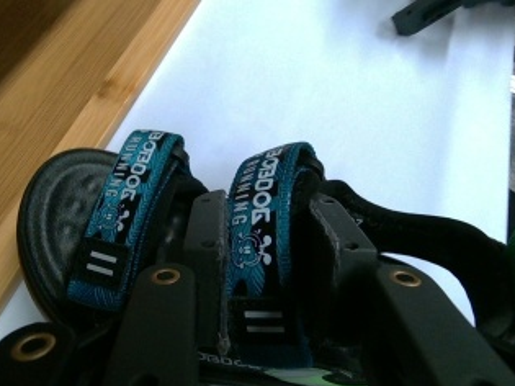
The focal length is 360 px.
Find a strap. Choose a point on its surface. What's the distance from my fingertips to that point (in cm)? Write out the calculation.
Where the fingertips would meet: pixel (264, 216), depth ~ 11.2 cm
Strap: pixel (131, 205), depth ~ 9.3 cm
Ahead = object depth - fingertip depth = 9.3 - 11.2 = -1.9 cm
Right of the fingertips ~ -3.7 cm
Down from the fingertips ~ -0.4 cm
Straight-line distance = sqrt(ahead**2 + right**2 + down**2) = sqrt((-1.9)**2 + (-3.7)**2 + (-0.4)**2) = 4.2 cm
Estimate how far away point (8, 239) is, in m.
0.17
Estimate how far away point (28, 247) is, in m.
0.11
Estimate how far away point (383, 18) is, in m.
0.28
